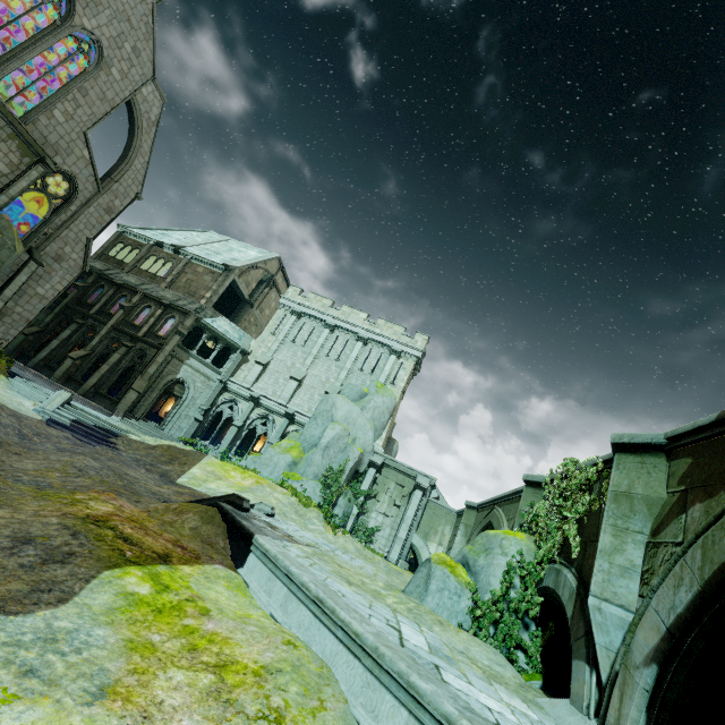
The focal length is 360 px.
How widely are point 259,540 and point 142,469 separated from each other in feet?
37.1

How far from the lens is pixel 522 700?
6.00m

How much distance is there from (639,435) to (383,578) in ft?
34.5

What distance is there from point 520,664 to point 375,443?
18978mm

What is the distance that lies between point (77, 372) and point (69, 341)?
304 centimetres

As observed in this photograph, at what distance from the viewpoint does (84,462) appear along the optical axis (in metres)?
11.9

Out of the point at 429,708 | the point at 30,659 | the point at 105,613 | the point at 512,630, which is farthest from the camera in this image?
the point at 512,630

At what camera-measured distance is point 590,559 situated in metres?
7.53

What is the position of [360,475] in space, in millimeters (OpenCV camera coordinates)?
(-119, 7890, 25375)

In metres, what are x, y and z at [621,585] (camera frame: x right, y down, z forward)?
(4.32, 3.72, 6.05)

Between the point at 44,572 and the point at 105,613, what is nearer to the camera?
the point at 105,613

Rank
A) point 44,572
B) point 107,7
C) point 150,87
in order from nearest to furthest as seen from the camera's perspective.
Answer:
point 44,572 → point 107,7 → point 150,87

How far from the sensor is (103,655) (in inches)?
156

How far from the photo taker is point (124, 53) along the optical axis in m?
22.4

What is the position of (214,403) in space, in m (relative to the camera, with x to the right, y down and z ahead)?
(-11.88, 3.32, 29.12)

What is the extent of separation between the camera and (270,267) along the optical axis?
3734 cm

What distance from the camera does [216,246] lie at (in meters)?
36.1

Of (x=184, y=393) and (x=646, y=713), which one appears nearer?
(x=646, y=713)

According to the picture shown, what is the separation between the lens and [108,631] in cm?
439

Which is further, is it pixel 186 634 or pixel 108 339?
pixel 108 339

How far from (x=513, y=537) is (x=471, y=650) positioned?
3.11 meters

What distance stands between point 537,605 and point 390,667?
5.92 meters

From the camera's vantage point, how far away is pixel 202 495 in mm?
15188
